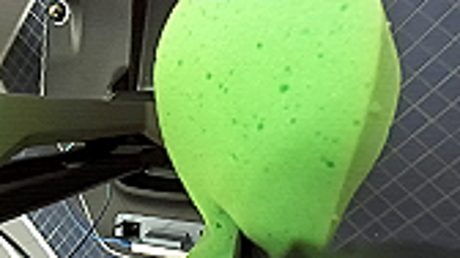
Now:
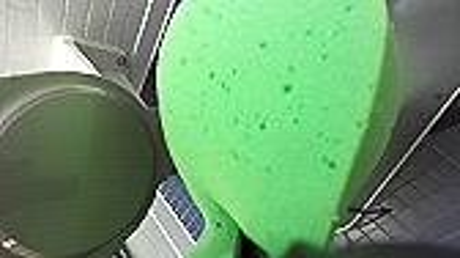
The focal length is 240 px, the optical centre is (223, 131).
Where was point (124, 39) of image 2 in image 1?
out of view
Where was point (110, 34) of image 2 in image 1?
out of view
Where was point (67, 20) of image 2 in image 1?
out of view
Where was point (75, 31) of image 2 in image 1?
out of view
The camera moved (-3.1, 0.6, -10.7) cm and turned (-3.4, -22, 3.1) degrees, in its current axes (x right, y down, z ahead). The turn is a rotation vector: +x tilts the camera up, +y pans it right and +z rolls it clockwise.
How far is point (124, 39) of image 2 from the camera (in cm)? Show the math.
Same point in image 1: out of view, so can't triangulate
Depth ≈ 98.2 cm
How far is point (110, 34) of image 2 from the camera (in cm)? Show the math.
Same point in image 1: out of view, so can't triangulate
Depth ≈ 96.4 cm
